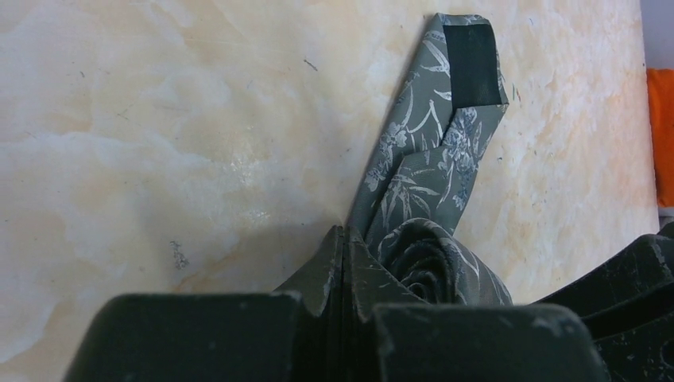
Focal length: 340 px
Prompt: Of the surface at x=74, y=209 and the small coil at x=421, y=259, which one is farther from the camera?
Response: the small coil at x=421, y=259

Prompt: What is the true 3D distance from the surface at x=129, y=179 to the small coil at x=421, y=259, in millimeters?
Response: 113 mm

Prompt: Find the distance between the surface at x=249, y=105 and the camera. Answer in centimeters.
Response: 13.0 cm

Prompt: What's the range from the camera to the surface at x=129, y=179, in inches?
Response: 4.2 in

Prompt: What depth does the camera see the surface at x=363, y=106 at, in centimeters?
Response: 16.3 cm

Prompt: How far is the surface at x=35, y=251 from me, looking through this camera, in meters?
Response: 0.094 m

